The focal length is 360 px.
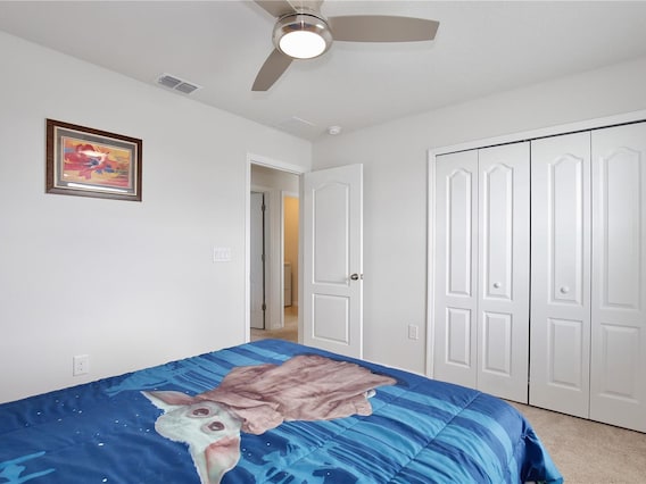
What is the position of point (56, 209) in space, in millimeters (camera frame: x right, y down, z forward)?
(-1690, -206, 2357)

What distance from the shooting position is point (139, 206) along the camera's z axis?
9.01ft

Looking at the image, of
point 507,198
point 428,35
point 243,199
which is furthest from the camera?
point 243,199

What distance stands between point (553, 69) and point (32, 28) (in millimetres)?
3315

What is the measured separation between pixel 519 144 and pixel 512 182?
0.98 ft

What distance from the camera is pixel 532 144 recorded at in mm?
2731

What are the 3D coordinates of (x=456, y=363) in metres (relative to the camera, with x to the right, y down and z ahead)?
(1.17, 1.06, 3.11)

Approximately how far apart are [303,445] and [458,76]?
2.59 metres

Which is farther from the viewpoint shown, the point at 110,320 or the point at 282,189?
the point at 282,189

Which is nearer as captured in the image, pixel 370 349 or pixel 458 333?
pixel 458 333

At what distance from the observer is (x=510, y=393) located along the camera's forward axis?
2836 millimetres

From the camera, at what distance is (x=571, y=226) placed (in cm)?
255

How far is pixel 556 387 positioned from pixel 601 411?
0.28m

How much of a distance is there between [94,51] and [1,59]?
48 centimetres

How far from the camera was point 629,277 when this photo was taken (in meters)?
2.33

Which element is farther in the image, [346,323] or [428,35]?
[346,323]

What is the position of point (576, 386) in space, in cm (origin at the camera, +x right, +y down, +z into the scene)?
(183, 105, 254)

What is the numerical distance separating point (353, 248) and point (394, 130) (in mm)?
1232

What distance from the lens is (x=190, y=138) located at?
3.08 m

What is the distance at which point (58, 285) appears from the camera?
7.71ft

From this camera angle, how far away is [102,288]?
8.35ft

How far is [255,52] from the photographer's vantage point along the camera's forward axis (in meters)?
2.34

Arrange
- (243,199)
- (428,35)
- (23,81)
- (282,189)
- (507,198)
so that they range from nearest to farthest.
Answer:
(428,35), (23,81), (507,198), (243,199), (282,189)
